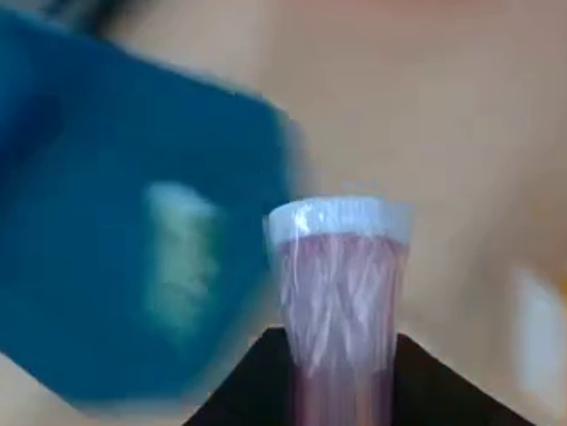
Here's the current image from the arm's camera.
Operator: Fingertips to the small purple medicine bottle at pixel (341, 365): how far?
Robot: Distance is 1.9 cm.
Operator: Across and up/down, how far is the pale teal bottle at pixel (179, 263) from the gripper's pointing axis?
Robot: Move the gripper 6.5 cm left and 3.1 cm down.
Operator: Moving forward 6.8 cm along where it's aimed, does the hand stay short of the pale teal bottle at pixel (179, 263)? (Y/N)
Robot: Y.
